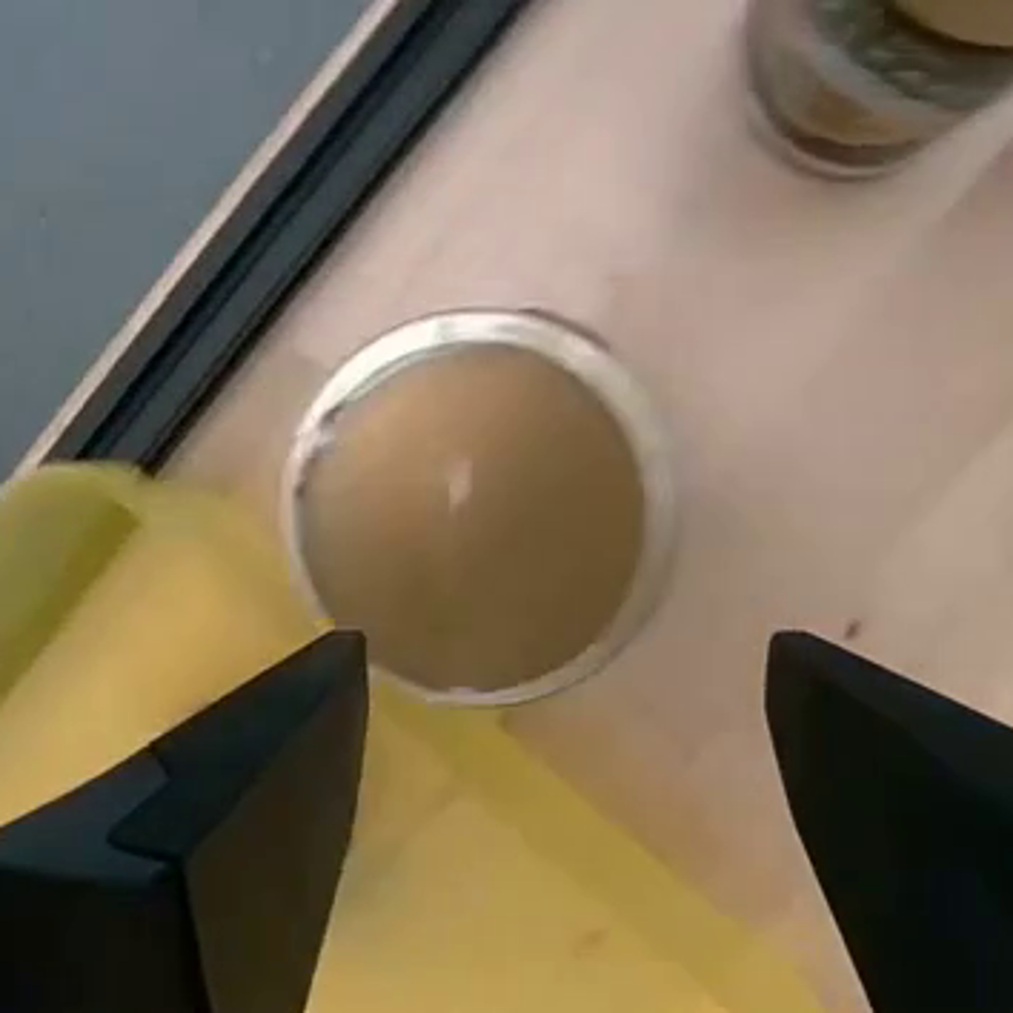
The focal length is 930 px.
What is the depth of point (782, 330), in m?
0.23
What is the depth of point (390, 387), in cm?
13.2
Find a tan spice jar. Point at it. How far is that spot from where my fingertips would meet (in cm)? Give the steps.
Where the fingertips would meet: at (565, 686), depth ≈ 11.0 cm
Tan spice jar: at (473, 502), depth ≈ 13.3 cm
Ahead = object depth - fingertip depth = 13.3 - 11.0 = 2.3 cm
Right of the fingertips ≈ -1.1 cm
Down from the fingertips ≈ -2.2 cm
Distance = √(ahead² + right² + down²) = √(2.3² + (-1.1)² + (-2.2)²) = 3.4 cm
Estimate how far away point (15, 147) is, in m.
1.12
